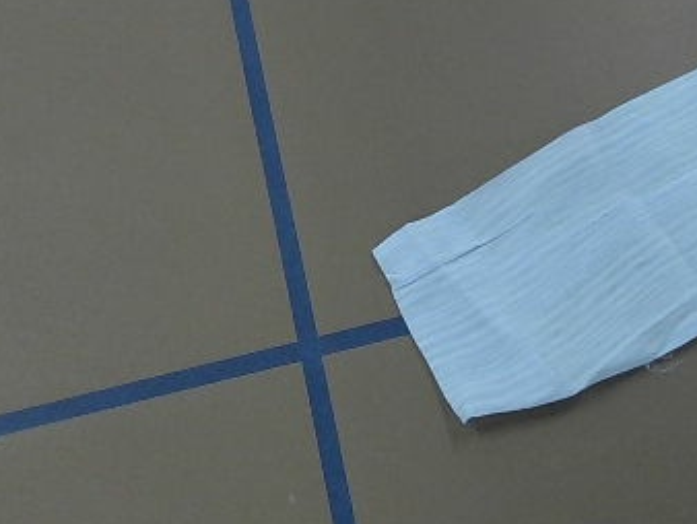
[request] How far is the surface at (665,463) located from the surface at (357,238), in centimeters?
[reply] 18.3 cm
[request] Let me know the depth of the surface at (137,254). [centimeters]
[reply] 49.6 cm
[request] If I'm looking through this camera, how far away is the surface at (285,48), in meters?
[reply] 0.523 m
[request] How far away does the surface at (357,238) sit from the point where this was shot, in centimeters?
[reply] 48.3 cm
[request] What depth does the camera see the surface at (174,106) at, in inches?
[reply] 20.5 in
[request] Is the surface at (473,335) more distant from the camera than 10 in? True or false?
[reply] true
